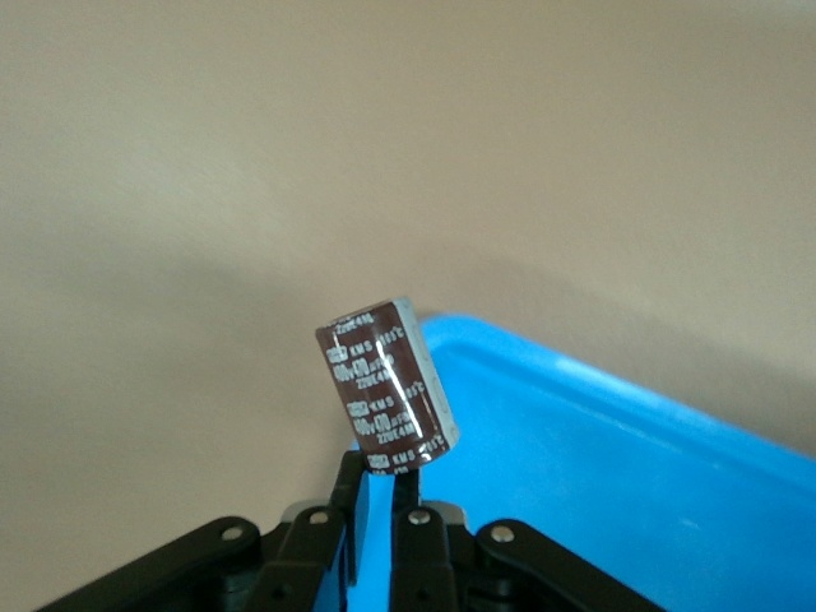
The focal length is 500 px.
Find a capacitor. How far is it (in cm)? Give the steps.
Position in the image: (386, 383)
Edges: (359, 311), (420, 467)
Size in the image = sqrt((420 - 359)^2 + (467 - 311)^2) = 168 px
Actual size ≈ 4.4 cm
Distance = focal length * actual size / size in the image = 500 * 4.4 / 168 = 13.1 cm
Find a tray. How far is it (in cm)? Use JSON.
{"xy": [612, 485], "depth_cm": 28.5}
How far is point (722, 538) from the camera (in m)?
0.280
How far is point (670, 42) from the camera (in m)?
0.289
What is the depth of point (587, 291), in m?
0.292
